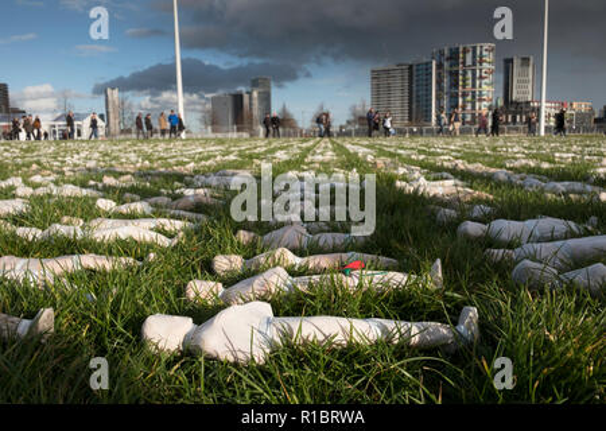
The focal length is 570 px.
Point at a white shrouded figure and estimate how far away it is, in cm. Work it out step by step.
Pixel: (271, 332)
Edge pixels: (142, 334), (478, 332)
Apparent size = sqrt((478 - 142)^2 + (334 - 332)^2) = 336 px
Actual size ≈ 30.0 cm
Depth = focal length * actual size / apparent size = 570 * 30.0 / 336 = 50.9 cm
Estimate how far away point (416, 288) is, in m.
0.524
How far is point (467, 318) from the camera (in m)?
0.506
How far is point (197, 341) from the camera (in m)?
0.501
